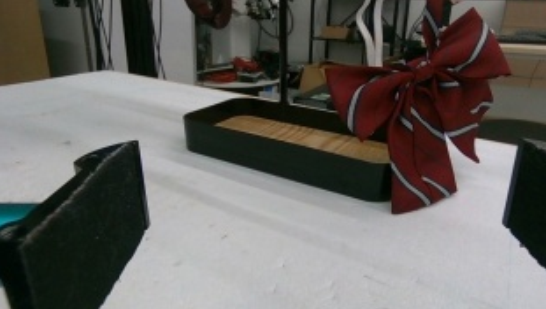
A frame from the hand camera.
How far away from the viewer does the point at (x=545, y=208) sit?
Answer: 0.073 meters.
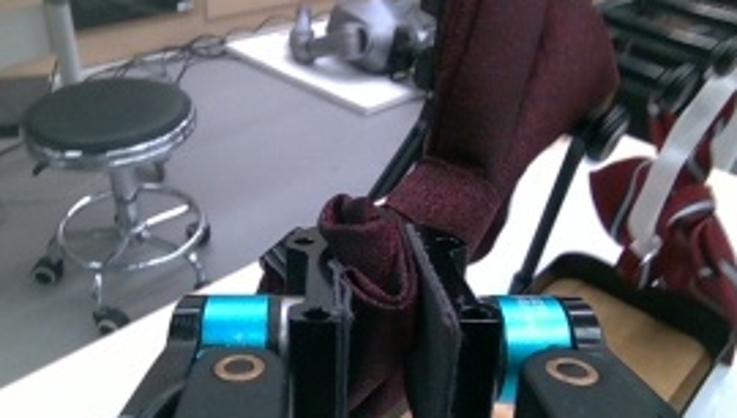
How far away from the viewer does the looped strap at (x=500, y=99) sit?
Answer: 0.134 meters.
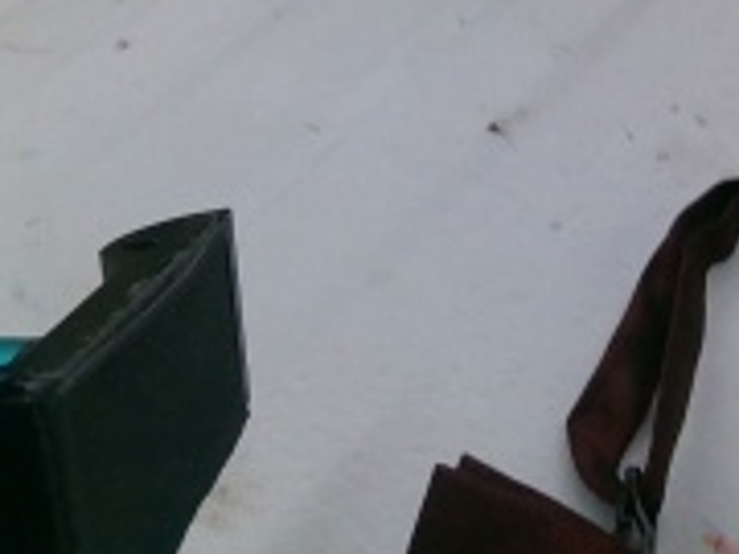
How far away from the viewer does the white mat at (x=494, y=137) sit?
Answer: 0.257 meters.
